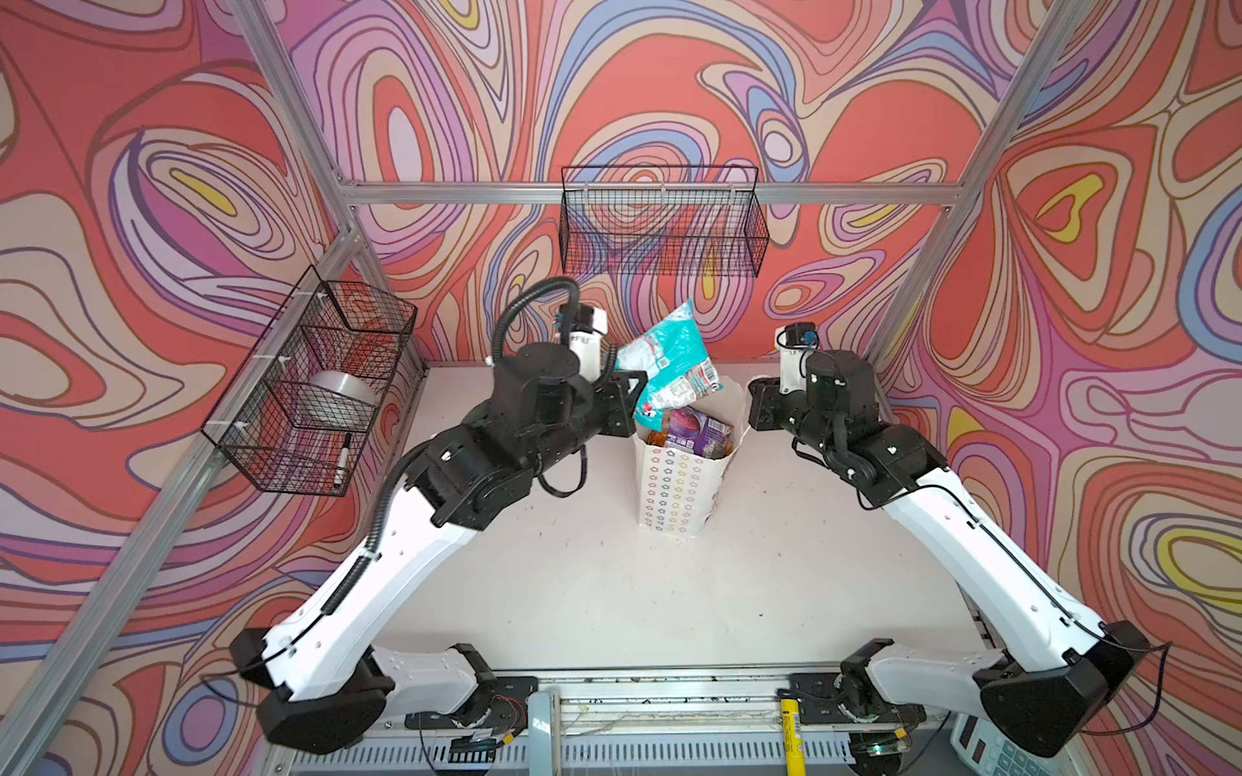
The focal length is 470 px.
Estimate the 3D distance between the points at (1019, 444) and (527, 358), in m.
0.860
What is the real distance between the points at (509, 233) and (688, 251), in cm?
39.0
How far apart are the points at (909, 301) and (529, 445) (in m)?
1.062
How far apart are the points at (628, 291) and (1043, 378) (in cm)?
79.4
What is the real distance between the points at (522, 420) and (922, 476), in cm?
39.6
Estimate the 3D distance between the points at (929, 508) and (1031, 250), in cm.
61.3
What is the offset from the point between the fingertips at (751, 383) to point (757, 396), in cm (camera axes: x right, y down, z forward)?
-1.9, 2.4, -9.9
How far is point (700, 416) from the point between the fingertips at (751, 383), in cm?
14.4
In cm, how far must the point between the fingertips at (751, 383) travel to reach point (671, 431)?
16.5
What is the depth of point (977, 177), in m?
0.892
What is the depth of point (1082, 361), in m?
0.691
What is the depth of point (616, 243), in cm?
104.2
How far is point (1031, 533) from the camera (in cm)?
78.1
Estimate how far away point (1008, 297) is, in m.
0.833
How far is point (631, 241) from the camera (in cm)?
103.9
